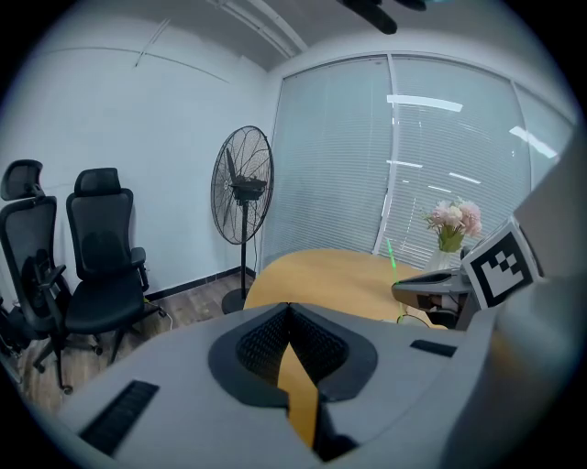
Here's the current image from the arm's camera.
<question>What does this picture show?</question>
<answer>It shows a gripper's view of a room with a wooden table, office chairs and a large black fan.</answer>
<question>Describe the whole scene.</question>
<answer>A wide-angle view shows a room with white walls, a wooden floor and large windows with blinds. Black office chairs stand on the left, a black fan stands near the corner, and a light wooden table holds a vase of pale pink flowers. Gripper jaws fill the foreground, and another gripper with a black-and-white marker is on the right.</answer>
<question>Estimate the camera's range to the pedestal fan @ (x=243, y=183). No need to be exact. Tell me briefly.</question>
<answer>Approximately 86 cm.</answer>
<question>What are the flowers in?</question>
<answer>The flowers are in a clear vase on the table.</answer>
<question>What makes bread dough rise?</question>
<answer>Yeast</answer>
